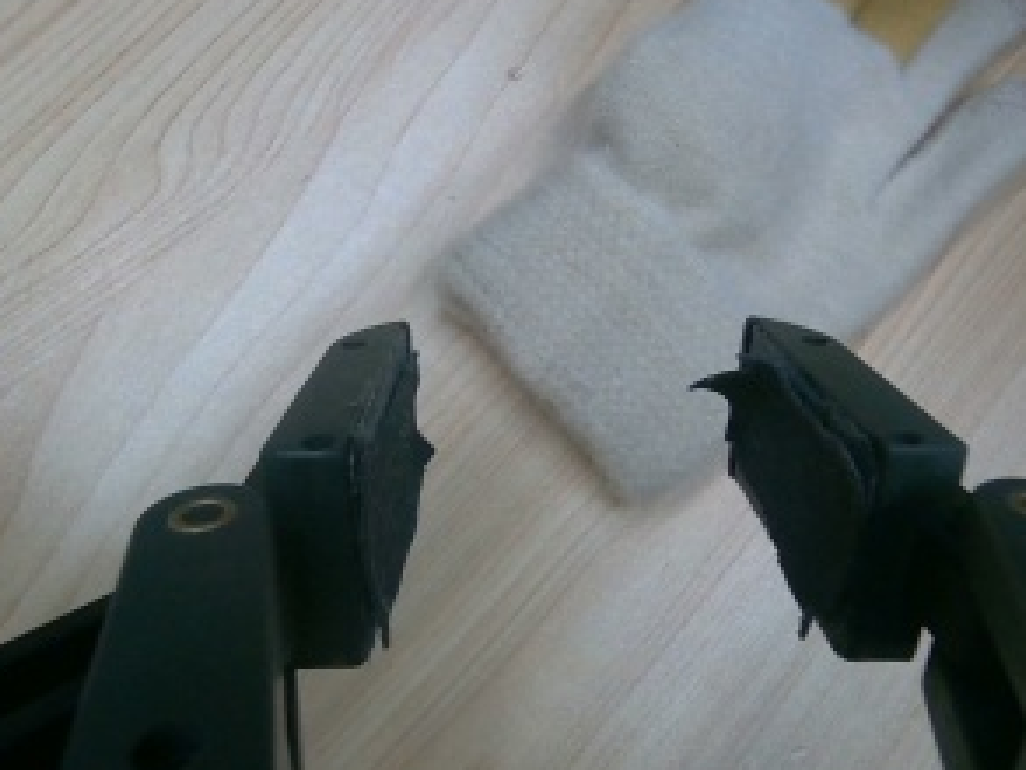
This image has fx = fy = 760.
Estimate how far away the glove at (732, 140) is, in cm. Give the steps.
Physical span ≈ 9.2 cm
Edge pixels: (642, 42), (886, 307)
Span in pixels = √((886 - 642)² + (307 - 42)²) = 360 px
Distance = focal length · physical span / span in pixels = 760 · 9.2 / 360 = 19.4 cm
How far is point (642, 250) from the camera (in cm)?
17.8
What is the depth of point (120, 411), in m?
0.173
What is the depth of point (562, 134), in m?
0.202
